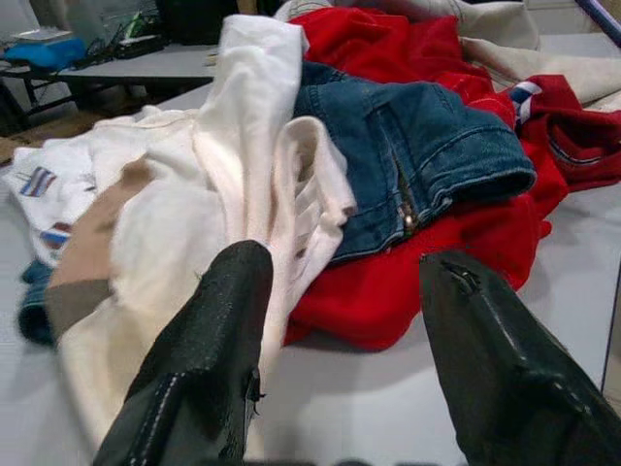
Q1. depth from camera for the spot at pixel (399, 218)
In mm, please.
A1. 227 millimeters.

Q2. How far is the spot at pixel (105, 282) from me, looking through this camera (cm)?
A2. 20.2 centimeters.

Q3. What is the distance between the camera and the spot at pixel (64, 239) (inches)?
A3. 12.2 inches.

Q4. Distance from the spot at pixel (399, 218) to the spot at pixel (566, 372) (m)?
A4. 0.171 meters.

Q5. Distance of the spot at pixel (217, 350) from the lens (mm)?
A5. 62 millimeters.

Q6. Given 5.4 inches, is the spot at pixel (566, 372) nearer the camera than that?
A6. Yes.

